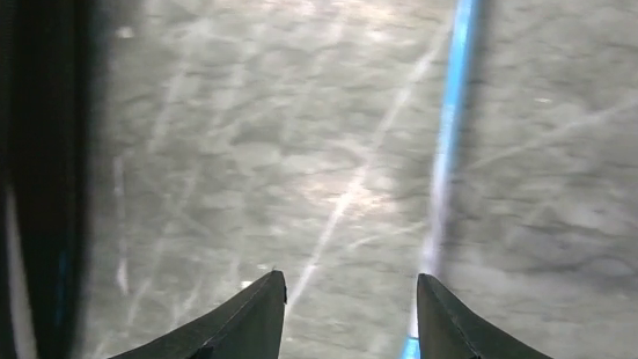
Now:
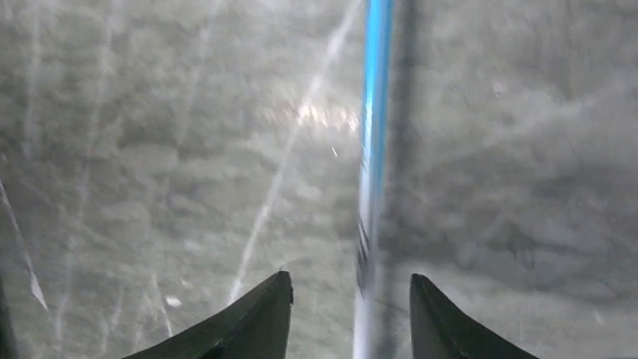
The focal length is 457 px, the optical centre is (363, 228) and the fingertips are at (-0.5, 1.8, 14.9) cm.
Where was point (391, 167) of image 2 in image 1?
[456, 162]
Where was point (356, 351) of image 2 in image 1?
[412, 328]
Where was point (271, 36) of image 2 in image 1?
[372, 60]
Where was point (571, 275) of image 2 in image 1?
[598, 254]
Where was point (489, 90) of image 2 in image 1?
[534, 103]
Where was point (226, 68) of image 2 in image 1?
[333, 83]
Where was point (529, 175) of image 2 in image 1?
[564, 170]
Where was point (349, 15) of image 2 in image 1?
[434, 46]
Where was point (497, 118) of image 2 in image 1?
[540, 124]
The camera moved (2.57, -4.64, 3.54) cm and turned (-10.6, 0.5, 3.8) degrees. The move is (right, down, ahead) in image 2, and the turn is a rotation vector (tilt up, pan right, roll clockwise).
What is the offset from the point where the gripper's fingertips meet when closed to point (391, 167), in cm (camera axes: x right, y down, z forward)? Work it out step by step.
Same point in image 1: (456, 162)
Lens distortion: small
With the camera's turn undone = (456, 162) rotated by (10.6, -0.5, -3.8) degrees = (448, 66)
Parallax in y = 66 - 167 = -101 px
Pixels from centre = 66 - 228 = -162 px
Depth = (focal length * move down - pixels from centre * move ahead) / parallax = (457 * (-4.64) - (-162) * 3.54) / (-101) = (-2120.48 - (-573.48)) / (-101) = -1547 / (-101) = 15.3 cm
Right of the camera = (x - centre x) * depth / focal length = (391 - 363) * 15.3 / 457 = 0.9 cm
Down from the camera = (y - centre y) * depth / focal length = (167 - 228) * 15.3 / 457 = -2.0 cm
From the fingertips = (right, down, depth) - fingertips = (0.9, -2.0, 15.3) - (-0.5, 1.8, 14.9) = (1.4, -3.8, 0.4) cm
If I closed now, would that point be between the fingertips? no
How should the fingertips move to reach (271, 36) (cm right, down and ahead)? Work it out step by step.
Same point in image 1: (372, 60)
Lens distortion: small
With the camera's turn undone = (372, 60) rotated by (10.6, -0.5, -3.8) degrees = (353, -44)
Parallax in x = 353 - 271 = 82 px
Pixels from centre = 353 - 363 = -10 px
Depth = (focal length * move right - pixels from centre * move ahead) / parallax = (457 * 2.57 - (-10) * 3.54) / 82 = (1174.49 - (-35.4)) / 82 = 1209.89 / 82 = 14.8 cm
Right of the camera = (x - centre x) * depth / focal length = (271 - 363) * 14.8 / 457 = -3.0 cm
Down from the camera = (y - centre y) * depth / focal length = (36 - 228) * 14.8 / 457 = -6.2 cm
From the fingertips = (right, down, depth) - fingertips = (-3.0, -6.2, 14.8) - (-0.5, 1.8, 14.9) = (-2.5, -8.0, -0.1) cm
If I closed now, would that point be between the fingertips? no
